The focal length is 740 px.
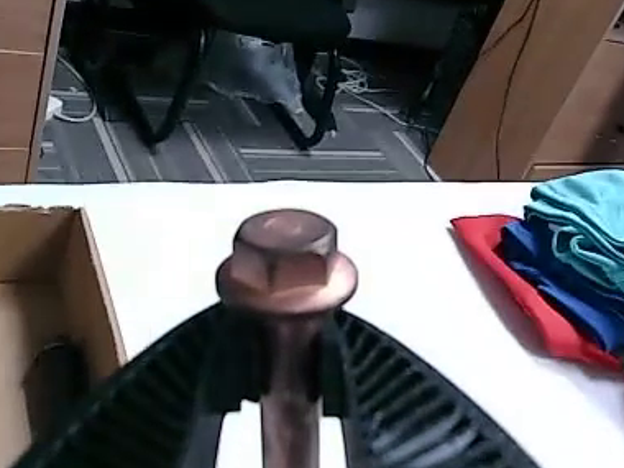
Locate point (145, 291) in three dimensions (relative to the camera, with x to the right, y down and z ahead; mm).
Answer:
(-95, 32, 425)

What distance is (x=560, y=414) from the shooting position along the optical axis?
1.504ft

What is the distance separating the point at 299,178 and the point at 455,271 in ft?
4.854

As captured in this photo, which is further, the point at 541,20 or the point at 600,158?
the point at 600,158

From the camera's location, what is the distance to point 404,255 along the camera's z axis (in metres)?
0.536

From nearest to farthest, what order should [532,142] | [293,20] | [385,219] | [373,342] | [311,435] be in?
[373,342]
[311,435]
[385,219]
[293,20]
[532,142]

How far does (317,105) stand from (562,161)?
28.74 inches

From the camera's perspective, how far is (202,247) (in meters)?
0.472

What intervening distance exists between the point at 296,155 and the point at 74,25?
2.397 ft

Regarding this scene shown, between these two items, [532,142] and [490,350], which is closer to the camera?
[490,350]

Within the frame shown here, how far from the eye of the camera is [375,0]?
258.1 centimetres

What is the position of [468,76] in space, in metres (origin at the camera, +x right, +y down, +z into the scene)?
(0.469, -0.471, 2.188)

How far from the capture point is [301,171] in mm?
2026

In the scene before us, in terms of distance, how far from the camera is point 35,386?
0.352 m

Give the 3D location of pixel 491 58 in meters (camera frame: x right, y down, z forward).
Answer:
(0.516, -0.504, 2.100)

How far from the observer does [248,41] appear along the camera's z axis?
2.553 metres

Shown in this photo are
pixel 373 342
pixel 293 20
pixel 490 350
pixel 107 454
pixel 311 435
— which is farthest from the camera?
pixel 293 20

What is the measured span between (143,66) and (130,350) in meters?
1.907

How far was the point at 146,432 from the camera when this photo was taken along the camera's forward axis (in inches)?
3.83

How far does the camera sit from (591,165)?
217.4cm

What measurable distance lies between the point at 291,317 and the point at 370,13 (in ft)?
8.602

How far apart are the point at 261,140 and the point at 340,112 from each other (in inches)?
15.95

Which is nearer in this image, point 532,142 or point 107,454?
point 107,454
